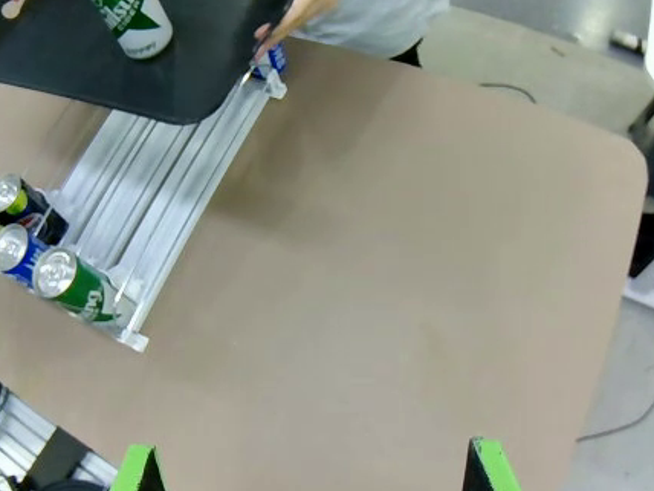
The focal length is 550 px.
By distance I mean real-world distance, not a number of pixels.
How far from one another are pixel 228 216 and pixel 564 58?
1590 mm

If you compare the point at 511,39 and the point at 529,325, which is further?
the point at 511,39

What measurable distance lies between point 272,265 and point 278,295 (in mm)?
37

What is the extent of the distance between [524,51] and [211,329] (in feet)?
5.40

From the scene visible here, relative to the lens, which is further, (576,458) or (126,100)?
(576,458)

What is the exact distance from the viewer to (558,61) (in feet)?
5.77

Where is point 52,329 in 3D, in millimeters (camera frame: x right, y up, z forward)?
(-341, -101, 629)

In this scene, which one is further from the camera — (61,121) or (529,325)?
(61,121)

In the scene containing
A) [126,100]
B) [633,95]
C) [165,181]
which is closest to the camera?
[126,100]

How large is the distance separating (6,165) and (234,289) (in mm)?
447

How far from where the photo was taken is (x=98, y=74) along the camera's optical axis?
51.3 centimetres

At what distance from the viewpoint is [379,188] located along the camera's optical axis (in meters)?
0.64

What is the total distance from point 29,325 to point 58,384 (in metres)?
0.10

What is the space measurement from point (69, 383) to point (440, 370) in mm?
426

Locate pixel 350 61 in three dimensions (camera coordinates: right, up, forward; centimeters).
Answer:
(3.1, 24.5, 71.5)

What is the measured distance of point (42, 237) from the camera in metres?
0.63

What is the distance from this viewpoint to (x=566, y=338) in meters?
0.54

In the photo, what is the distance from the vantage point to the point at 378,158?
0.65m

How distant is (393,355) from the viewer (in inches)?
21.96

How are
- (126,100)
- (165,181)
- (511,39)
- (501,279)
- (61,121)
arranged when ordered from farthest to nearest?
(511,39)
(61,121)
(165,181)
(501,279)
(126,100)

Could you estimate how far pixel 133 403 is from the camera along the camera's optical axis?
577mm

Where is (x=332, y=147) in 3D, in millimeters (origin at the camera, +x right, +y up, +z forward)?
(6, 118, 666)

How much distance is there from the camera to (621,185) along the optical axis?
0.59m
